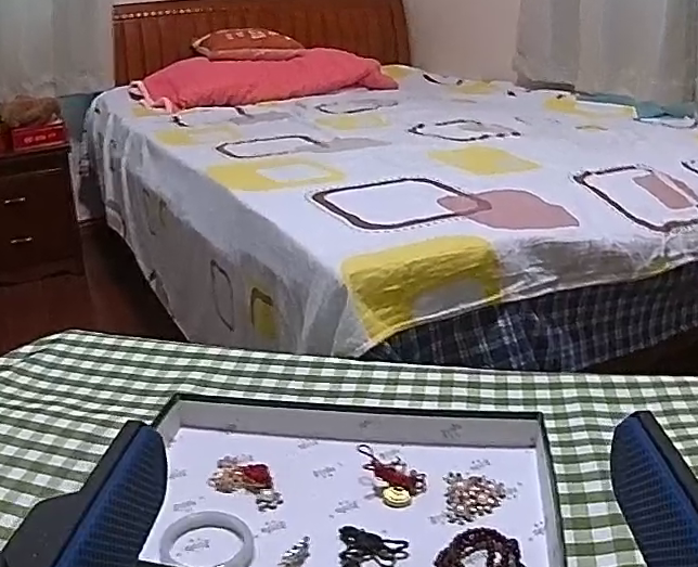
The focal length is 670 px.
- So how far away from us is the surface at (100, 536) in this picture in cm? Just the number.
= 9
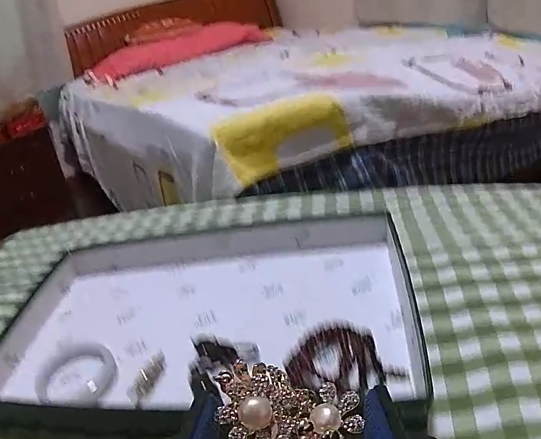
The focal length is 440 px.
- So how far away from us is the surface at (127, 11) in this picture in cm? Just the number.
= 232
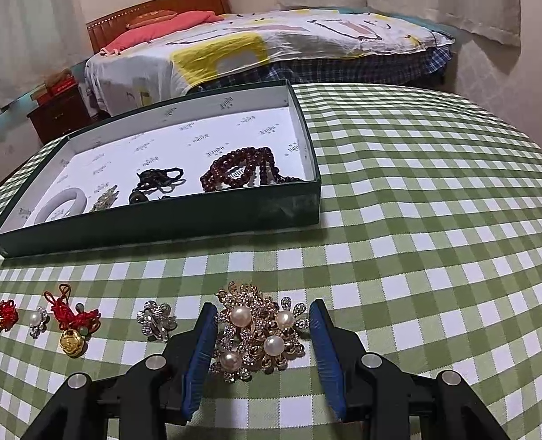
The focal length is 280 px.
- So how far away from us is the surface at (307, 100) in this picture in cm? Just the number.
= 37
